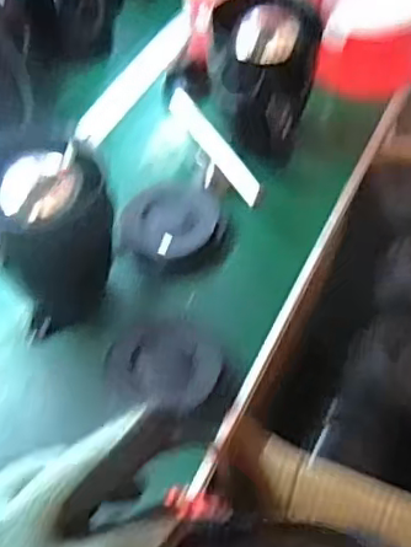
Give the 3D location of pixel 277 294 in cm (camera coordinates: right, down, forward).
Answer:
(7.7, 2.2, 78.7)

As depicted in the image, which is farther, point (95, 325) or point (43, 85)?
point (43, 85)

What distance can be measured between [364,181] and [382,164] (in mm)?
33

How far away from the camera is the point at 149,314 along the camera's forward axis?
774mm

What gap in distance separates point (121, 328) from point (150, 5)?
683mm

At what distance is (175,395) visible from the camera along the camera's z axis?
2.267 ft

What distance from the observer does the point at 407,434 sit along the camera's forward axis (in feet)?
2.500

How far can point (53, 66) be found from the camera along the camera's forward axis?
104.0 centimetres

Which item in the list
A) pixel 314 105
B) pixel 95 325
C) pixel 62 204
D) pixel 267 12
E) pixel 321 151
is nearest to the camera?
pixel 62 204

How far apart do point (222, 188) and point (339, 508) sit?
38.6cm

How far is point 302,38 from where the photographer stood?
81.5 cm

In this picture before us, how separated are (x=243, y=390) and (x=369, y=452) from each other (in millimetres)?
152

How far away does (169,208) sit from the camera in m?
0.851

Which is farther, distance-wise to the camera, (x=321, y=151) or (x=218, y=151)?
(x=321, y=151)

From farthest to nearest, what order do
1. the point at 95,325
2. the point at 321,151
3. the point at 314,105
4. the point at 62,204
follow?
the point at 314,105 > the point at 321,151 > the point at 95,325 > the point at 62,204

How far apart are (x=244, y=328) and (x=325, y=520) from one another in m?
0.196

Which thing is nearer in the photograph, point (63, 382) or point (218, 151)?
point (63, 382)

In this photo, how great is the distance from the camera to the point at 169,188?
0.865 metres

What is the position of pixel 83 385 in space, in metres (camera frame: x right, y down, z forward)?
(-0.120, 0.109, 0.712)

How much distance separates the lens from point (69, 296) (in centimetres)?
74.0

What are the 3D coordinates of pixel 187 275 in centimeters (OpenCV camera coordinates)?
(-2.1, 0.2, 82.1)

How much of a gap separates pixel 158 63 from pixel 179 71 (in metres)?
0.047

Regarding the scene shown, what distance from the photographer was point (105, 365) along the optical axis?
0.720 meters
